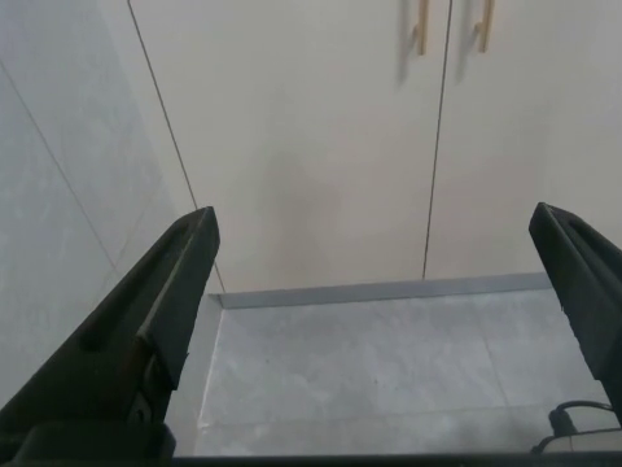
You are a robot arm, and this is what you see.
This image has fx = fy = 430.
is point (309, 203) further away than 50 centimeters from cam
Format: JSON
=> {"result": true}
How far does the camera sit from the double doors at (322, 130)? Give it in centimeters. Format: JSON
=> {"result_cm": 65.8}
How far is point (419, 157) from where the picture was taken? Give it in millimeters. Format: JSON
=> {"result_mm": 688}
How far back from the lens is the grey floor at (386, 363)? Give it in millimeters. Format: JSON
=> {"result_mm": 845}
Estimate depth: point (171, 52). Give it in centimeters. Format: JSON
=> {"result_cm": 58.9}
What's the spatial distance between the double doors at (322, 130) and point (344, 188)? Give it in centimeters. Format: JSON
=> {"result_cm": 11.3}
